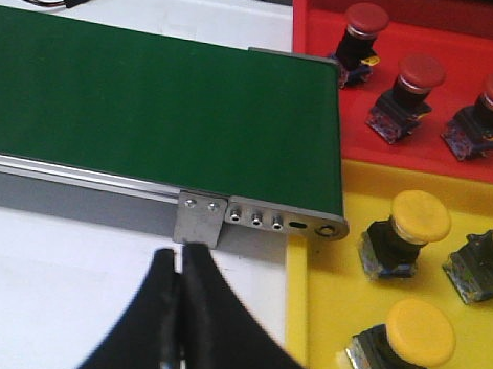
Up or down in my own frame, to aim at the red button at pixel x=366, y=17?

up

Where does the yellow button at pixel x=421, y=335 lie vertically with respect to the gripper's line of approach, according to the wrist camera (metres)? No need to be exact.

0.13 down

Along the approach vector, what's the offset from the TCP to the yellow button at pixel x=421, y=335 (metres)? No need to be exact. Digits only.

0.13

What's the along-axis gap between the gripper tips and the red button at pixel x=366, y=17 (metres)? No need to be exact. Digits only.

0.38

